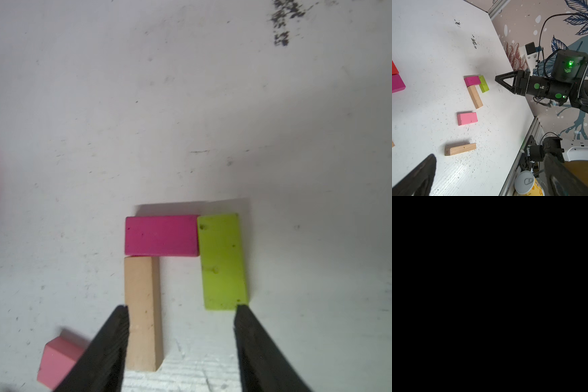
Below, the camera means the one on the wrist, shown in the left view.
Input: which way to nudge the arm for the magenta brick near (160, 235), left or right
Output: Left
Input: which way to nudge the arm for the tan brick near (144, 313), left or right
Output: Left
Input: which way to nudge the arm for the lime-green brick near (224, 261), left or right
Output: Right
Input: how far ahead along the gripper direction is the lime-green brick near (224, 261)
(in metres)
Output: Around 0.057 metres
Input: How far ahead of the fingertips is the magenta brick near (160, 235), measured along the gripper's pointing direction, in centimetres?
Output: Around 7.8 centimetres
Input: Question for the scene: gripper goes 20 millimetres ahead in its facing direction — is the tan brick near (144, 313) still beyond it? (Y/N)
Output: Y
